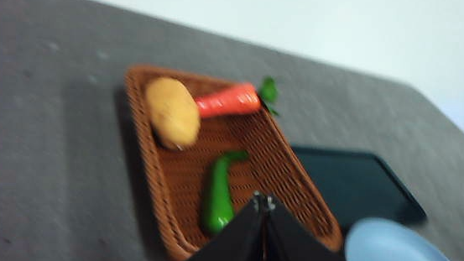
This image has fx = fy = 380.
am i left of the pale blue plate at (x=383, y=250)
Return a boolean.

true

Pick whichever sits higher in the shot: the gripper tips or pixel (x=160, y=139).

pixel (x=160, y=139)

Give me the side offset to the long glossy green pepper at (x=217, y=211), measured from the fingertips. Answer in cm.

left: 4.6 centimetres

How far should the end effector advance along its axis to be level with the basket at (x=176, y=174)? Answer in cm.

26.9 centimetres

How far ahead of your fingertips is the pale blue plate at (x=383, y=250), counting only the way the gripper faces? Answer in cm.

30.6 centimetres

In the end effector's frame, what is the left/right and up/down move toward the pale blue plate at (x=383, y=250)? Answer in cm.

right: 16.0 centimetres, then down: 25.7 centimetres

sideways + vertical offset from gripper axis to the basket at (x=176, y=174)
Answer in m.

left: 0.098 metres, then down: 0.126 metres

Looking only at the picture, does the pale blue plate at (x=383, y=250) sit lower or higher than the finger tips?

lower

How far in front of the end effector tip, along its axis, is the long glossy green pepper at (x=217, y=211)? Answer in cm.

20.9 centimetres

